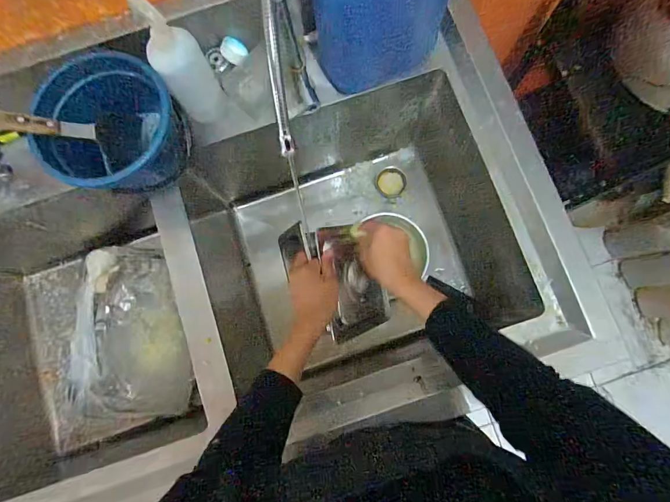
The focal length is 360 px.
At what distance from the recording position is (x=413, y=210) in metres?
0.930

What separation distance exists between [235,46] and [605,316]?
5.057 feet

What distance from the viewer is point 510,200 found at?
572 mm

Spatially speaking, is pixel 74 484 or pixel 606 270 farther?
pixel 606 270

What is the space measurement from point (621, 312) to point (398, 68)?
4.229ft

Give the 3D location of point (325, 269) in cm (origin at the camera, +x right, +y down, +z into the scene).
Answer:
(-1.2, 2.6, 51.6)

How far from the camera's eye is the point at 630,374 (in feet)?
4.285

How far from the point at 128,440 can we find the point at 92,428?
0.257 feet

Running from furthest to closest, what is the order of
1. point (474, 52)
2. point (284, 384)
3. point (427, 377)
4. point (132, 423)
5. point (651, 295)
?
point (651, 295) → point (132, 423) → point (474, 52) → point (427, 377) → point (284, 384)

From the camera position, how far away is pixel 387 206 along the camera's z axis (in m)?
0.888

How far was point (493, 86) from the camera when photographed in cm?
58.2

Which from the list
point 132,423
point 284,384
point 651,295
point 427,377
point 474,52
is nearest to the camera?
point 284,384

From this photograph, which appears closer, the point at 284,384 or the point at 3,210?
the point at 284,384

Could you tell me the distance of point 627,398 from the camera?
1327 mm

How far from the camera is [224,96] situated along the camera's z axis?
62.1cm

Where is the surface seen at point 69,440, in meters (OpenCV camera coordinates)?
(-0.570, 0.408, 0.785)

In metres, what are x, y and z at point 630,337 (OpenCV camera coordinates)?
(1.082, 0.315, 1.289)

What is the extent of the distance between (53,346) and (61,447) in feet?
0.766

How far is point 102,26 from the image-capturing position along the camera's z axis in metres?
0.551

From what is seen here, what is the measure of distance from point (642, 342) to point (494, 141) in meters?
1.188

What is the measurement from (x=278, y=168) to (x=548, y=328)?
66.6cm

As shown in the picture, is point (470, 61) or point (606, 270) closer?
point (470, 61)

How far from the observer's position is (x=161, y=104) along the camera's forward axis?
57.5 cm
